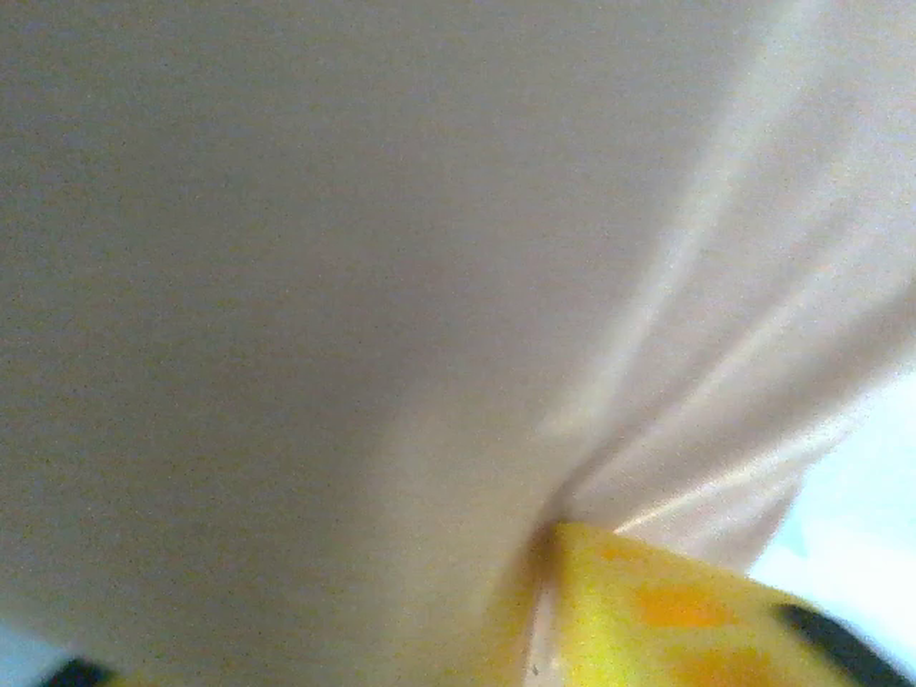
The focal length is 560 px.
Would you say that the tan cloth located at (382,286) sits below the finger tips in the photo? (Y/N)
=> N
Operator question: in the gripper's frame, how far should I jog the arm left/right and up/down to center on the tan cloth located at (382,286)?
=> 1.2 centimetres left, 4.4 centimetres up
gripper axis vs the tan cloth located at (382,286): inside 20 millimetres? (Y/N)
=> N
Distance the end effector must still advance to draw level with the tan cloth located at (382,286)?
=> ~0.6 centimetres
